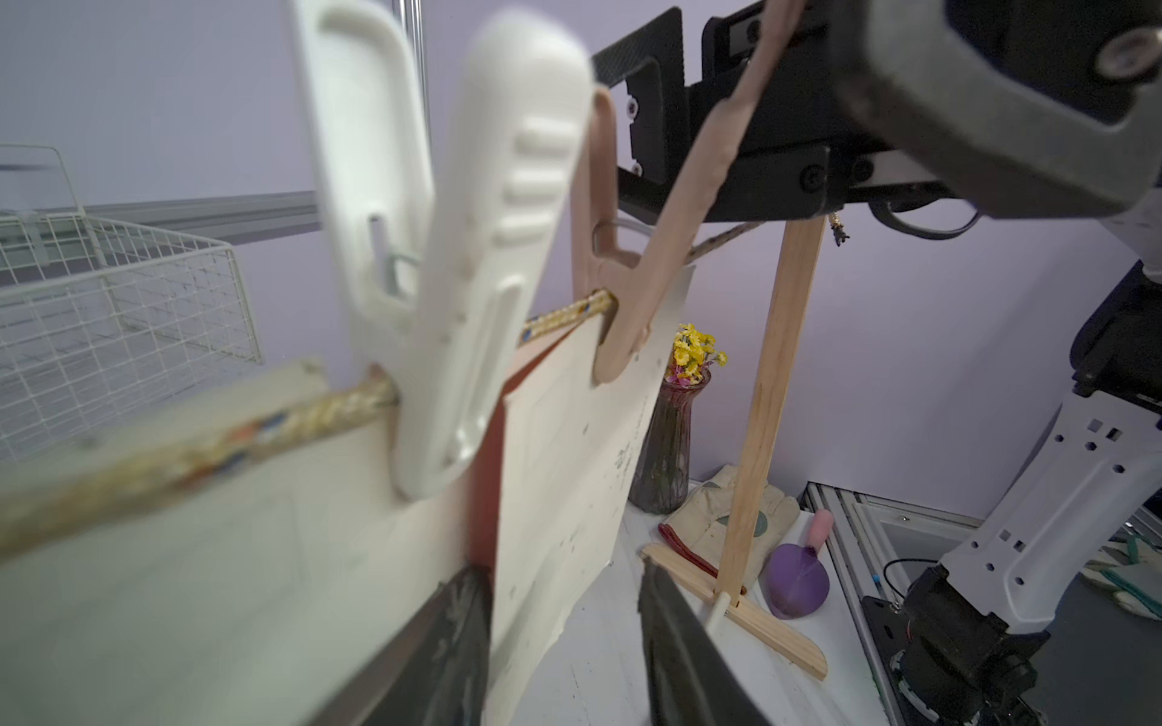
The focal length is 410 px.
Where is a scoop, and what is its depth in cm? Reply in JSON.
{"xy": [796, 585], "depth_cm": 51.9}
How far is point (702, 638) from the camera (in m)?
0.072
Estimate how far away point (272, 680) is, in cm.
5.9
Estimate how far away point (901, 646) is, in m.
0.471
